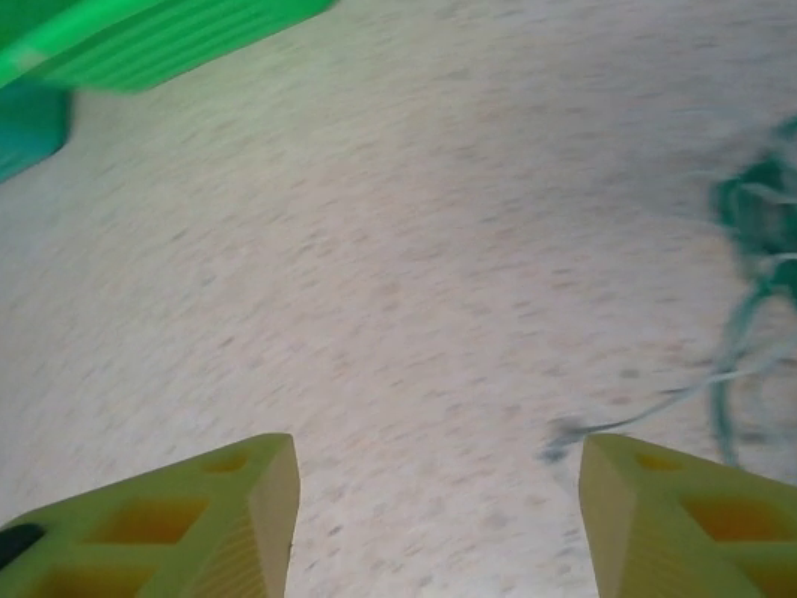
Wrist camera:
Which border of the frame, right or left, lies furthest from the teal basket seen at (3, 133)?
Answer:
right
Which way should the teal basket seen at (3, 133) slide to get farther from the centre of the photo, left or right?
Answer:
left
